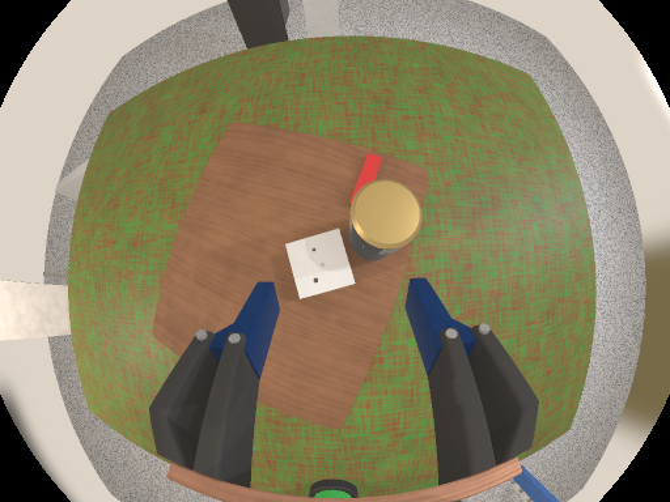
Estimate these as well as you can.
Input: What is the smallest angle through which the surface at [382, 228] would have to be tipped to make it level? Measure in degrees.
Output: Approximately 0 degrees
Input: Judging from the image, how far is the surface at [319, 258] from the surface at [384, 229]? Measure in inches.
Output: Approximately 4 inches
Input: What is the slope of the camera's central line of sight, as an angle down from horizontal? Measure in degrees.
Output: Approximately 82 degrees
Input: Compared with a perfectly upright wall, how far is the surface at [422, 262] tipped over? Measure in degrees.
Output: Approximately 90 degrees
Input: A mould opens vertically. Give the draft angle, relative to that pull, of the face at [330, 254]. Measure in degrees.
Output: Approximately 90 degrees
